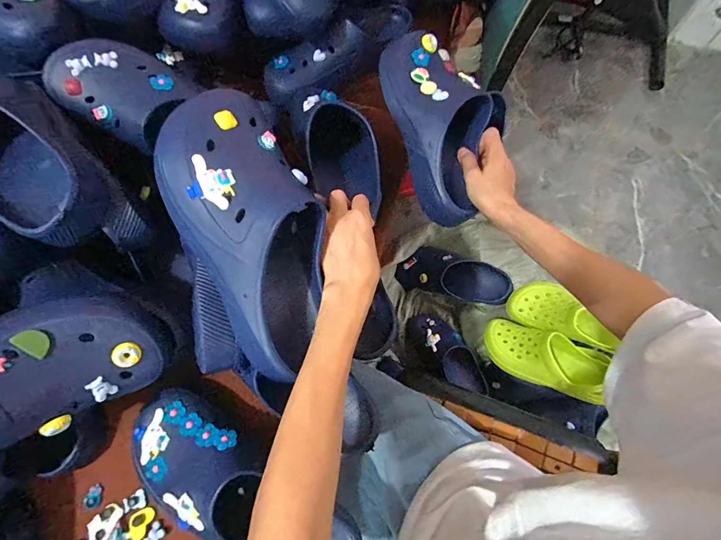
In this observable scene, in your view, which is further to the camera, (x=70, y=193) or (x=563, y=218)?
(x=563, y=218)

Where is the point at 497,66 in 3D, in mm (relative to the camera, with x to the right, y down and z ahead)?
(282, -420, 765)

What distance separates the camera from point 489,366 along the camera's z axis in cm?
98.6

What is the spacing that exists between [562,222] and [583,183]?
16.2 cm

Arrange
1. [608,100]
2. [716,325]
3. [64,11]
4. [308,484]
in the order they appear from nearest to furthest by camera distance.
[308,484] → [716,325] → [64,11] → [608,100]

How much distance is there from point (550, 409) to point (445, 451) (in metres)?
0.47

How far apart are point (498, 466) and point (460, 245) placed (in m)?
0.63

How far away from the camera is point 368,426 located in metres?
0.46

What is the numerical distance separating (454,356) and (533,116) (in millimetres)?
1084

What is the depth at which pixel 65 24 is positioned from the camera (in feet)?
1.65

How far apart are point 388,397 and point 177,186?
16.66 inches

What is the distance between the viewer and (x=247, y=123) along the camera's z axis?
378 millimetres

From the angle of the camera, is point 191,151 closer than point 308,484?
No

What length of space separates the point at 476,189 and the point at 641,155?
128.4cm

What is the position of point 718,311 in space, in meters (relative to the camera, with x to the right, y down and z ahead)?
(1.165, 0.134, 1.207)

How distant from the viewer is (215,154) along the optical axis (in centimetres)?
35.5

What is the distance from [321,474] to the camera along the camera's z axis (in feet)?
0.91

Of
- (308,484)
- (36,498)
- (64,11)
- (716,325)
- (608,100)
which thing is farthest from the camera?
(608,100)

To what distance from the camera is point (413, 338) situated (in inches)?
38.96

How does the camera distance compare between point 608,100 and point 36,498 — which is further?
point 608,100

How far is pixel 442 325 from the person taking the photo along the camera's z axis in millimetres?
989

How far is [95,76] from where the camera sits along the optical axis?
1.525ft

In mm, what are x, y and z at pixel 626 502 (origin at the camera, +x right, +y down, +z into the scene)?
(192, 168, 268)
